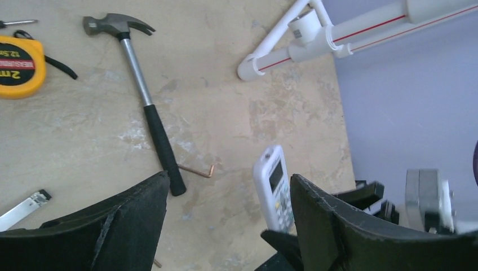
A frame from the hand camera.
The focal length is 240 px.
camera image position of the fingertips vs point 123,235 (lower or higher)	higher
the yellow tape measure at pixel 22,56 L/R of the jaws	left
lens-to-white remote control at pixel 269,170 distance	23 cm
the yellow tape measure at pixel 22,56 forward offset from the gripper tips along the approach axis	13 cm
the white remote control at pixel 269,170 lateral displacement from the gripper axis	right: 3 cm
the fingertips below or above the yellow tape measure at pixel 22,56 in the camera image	below
